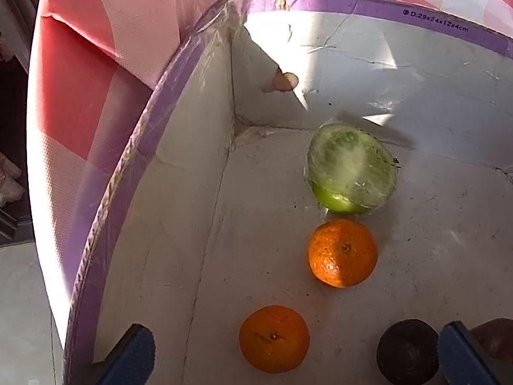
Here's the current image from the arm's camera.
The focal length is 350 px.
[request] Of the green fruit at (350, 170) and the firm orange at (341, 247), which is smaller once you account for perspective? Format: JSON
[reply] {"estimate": "firm orange"}
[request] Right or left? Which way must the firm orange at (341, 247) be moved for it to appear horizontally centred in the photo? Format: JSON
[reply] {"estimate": "left"}
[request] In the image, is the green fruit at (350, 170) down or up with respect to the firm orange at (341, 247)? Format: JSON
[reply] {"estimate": "up"}
